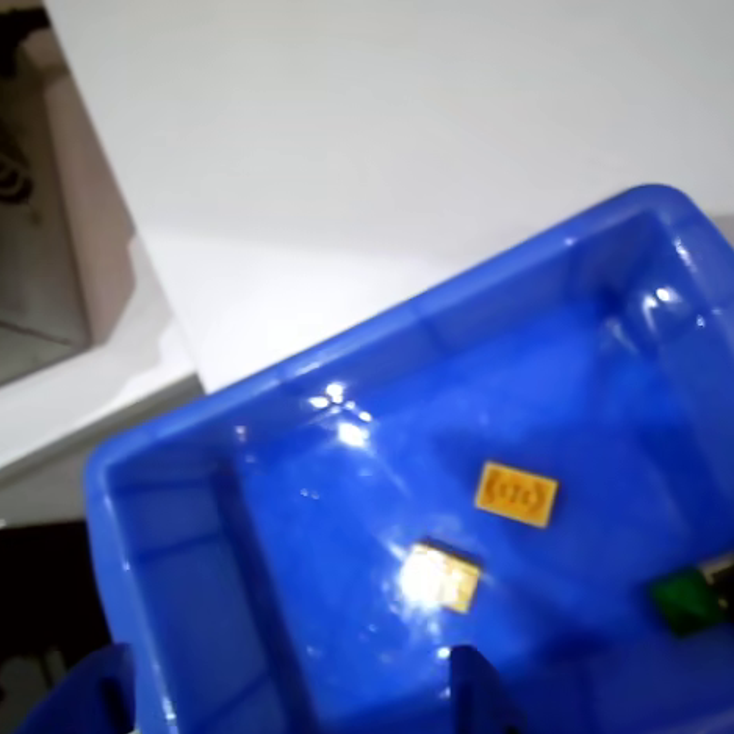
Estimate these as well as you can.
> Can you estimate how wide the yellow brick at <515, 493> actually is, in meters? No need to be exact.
0.02
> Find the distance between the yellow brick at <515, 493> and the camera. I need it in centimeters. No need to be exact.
20
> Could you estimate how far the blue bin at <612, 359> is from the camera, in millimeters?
206
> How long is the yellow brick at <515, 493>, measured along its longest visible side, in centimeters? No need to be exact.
3
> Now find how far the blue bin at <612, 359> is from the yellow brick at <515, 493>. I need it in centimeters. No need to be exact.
6
